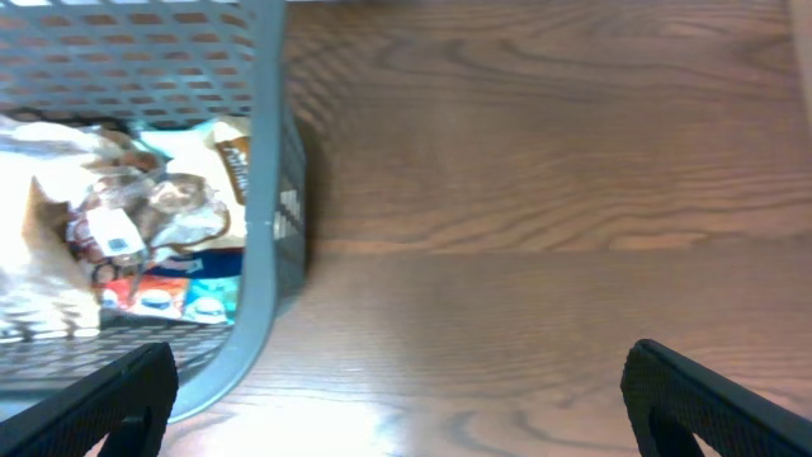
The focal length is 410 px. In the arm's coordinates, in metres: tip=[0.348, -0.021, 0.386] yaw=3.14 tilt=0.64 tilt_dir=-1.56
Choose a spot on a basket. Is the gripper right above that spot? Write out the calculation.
Basket: pixel (168, 62)
Going straight down, the gripper lands at: (405, 327)
Gap right in the image ≈ -0.219 m
Gap up in the image ≈ 0.239 m
Image right, in the arm's axes = (cos(yaw), sin(yaw)) = (cos(3.14), sin(3.14)) = (-1.000, 0.002)
Image up, in the arm's axes = (-sin(yaw), cos(yaw)) = (-0.002, -1.000)
Move = gap right × image right + gap up × image up = -0.219 × (-1.000, 0.002) + 0.239 × (-0.002, -1.000) = (0.219, -0.239) m
New position = tip + move = (0.348, -0.021) + (0.219, -0.239) = (0.567, -0.260) m
Distance to move = √(0.219² + (-0.239)²) = 0.324 m
Lined up (within 0.02 m)? 0.324 ≥ 0.02, so no
